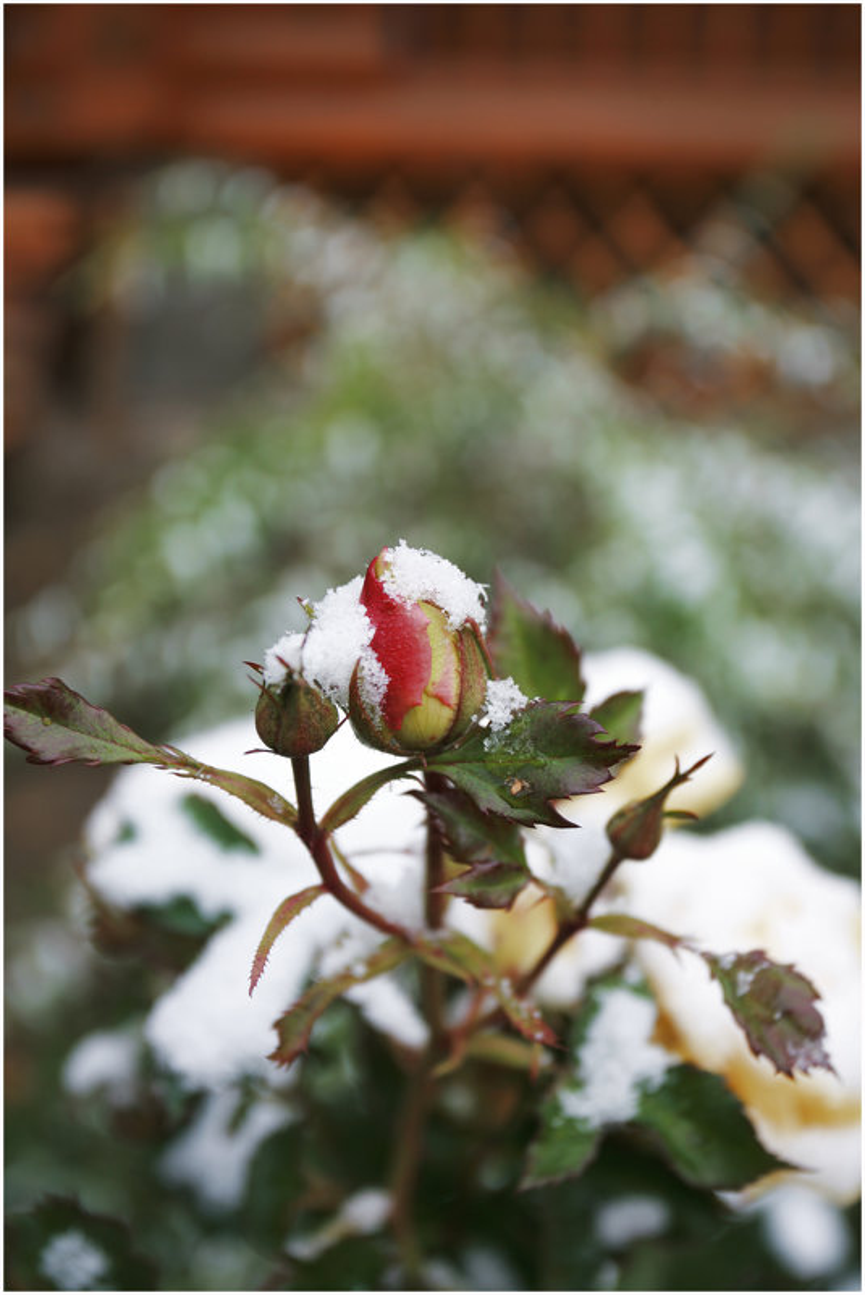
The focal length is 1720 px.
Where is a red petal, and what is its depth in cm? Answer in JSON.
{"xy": [398, 647], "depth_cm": 19.7}
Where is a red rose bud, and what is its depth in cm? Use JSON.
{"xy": [414, 671], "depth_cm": 19.7}
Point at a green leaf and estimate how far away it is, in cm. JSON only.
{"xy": [532, 763], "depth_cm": 20.2}
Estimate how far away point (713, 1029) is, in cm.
25.1
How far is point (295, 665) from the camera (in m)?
0.193
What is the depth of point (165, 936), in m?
0.287
